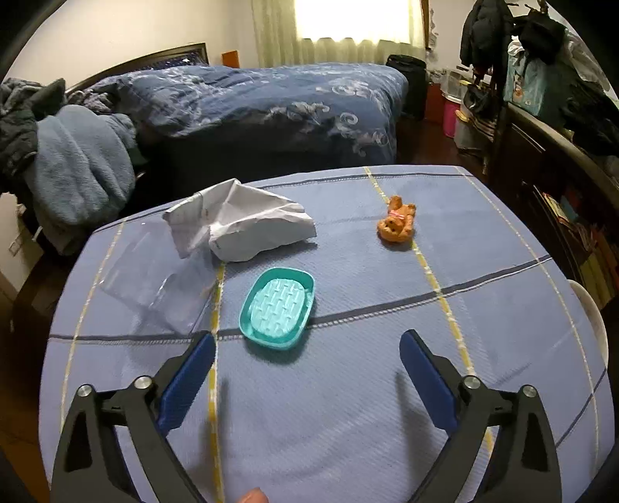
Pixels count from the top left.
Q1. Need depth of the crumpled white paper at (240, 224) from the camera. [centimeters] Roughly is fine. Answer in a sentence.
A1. Along the camera's viewing axis, the crumpled white paper at (240, 224) is 17 centimeters out.

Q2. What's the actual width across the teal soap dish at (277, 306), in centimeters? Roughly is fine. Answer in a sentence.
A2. Side to side, the width of the teal soap dish at (277, 306) is about 4 centimeters.

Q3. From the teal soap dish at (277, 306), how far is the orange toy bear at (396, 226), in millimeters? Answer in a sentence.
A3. The direct distance between the teal soap dish at (277, 306) and the orange toy bear at (396, 226) works out to 111 millimeters.

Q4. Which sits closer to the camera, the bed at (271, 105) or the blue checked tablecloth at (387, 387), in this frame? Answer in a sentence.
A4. When the bed at (271, 105) and the blue checked tablecloth at (387, 387) are compared by distance to the camera, the closer is the blue checked tablecloth.

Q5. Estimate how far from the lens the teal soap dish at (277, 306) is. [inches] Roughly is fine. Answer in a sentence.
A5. Looking through the camera, the teal soap dish at (277, 306) is about 6 inches away.

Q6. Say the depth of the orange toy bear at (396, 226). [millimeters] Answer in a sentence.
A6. The orange toy bear at (396, 226) has a depth from the camera of 177 millimeters.

